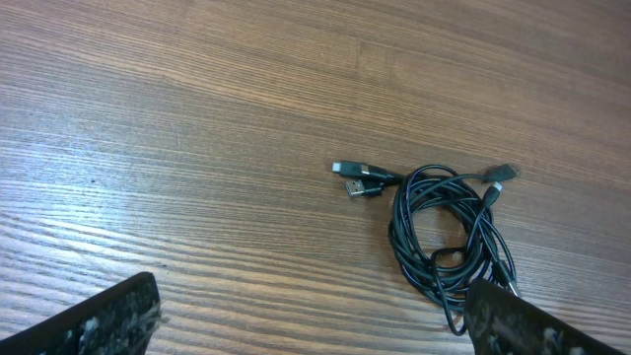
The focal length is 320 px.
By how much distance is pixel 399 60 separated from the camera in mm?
324

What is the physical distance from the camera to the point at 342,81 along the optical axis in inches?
11.71

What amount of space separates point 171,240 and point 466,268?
8.52 inches

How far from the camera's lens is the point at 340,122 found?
0.925 feet

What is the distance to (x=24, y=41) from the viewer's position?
23.8cm

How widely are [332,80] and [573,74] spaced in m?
0.316

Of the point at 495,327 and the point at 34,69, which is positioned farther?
the point at 34,69

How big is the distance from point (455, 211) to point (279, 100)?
181 millimetres

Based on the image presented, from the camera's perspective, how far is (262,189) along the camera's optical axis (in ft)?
0.803

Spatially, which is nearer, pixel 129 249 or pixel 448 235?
pixel 129 249

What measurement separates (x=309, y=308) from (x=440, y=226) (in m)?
0.130

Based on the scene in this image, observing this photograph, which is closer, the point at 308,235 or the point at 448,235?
the point at 308,235

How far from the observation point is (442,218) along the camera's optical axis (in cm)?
27.4

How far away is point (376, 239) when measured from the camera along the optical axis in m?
0.254

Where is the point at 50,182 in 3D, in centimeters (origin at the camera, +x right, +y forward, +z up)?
(-17.7, 21.1, -0.3)

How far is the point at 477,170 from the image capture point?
0.991 ft

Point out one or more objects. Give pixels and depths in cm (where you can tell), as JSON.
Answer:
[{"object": "cables", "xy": [444, 232]}, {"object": "tabletop", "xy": [148, 118], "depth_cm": 24.2}]

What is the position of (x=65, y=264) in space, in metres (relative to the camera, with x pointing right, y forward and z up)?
(-0.157, 0.198, -0.054)
